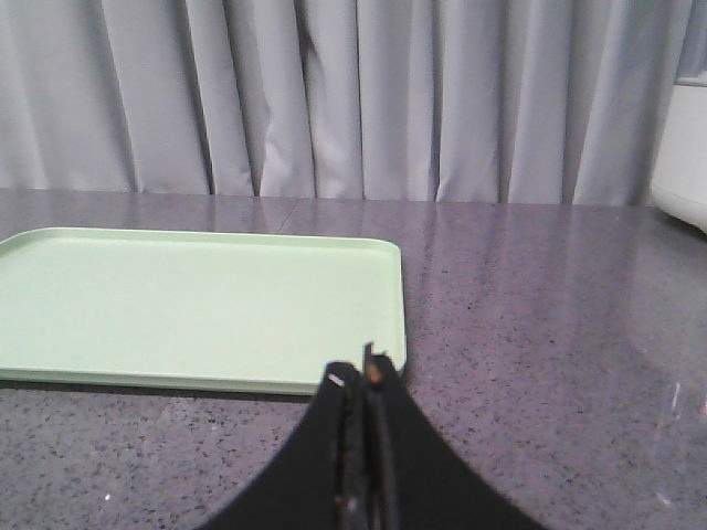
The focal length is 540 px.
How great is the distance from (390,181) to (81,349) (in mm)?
489

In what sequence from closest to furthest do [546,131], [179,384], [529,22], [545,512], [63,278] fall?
[545,512], [179,384], [63,278], [529,22], [546,131]

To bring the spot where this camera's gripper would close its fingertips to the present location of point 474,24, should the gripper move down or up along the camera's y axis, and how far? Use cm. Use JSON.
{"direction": "up", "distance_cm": 30.5}

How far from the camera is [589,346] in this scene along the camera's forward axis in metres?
0.367

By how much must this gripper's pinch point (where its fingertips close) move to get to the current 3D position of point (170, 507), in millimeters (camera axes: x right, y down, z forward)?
(-78, 75, 114)

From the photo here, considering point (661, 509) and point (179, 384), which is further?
point (179, 384)

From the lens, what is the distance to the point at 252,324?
1.264 ft

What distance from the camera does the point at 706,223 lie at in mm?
566

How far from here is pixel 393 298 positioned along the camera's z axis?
432mm

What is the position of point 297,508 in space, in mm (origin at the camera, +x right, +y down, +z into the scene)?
(-6, 30, 65)

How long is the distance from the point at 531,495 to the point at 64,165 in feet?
2.494

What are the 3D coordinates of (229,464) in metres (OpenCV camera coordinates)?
(-0.056, 0.099, 0.255)

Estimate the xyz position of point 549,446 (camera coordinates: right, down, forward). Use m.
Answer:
(0.098, 0.096, 0.270)

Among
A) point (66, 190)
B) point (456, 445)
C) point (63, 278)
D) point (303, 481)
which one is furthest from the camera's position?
point (66, 190)

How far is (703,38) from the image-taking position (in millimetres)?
648

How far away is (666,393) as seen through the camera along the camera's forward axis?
12.39 inches

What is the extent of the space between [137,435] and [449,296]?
25.7cm

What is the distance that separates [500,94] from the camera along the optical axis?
703 millimetres

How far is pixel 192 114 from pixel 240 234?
0.284 meters

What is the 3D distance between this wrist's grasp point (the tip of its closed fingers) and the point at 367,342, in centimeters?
24.6

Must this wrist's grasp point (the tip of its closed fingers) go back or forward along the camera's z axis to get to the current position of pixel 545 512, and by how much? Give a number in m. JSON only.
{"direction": "forward", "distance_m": 0.114}

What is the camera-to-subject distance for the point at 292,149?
29.58 inches

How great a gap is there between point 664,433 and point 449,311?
16.6 centimetres

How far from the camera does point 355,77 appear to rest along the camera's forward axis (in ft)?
2.338

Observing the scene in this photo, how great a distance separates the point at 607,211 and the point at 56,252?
2.122 feet

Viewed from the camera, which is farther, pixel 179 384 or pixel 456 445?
pixel 179 384

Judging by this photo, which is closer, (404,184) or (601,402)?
(601,402)
